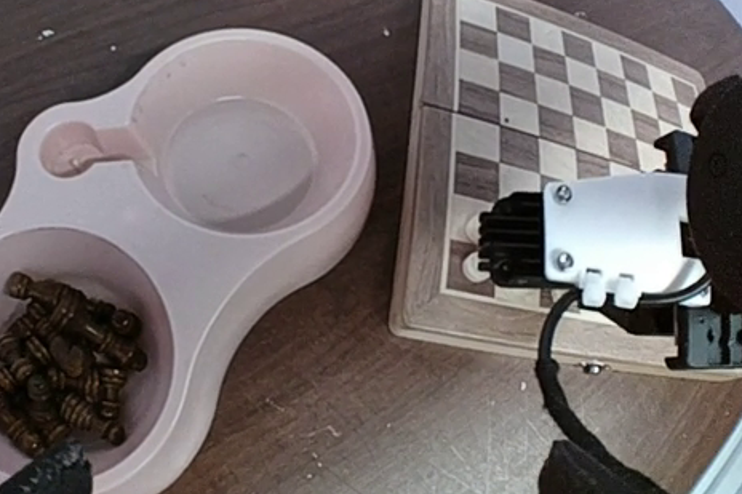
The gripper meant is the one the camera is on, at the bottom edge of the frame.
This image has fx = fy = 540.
Query: Is the gripper currently to the right of the wooden chessboard located at (533,96), so that it must move left? (yes/no)
Result: No
Query: The wooden chessboard located at (533,96): still ahead of the fingertips after they advance 0.54 m in the direction they face? (yes/no)
Result: No
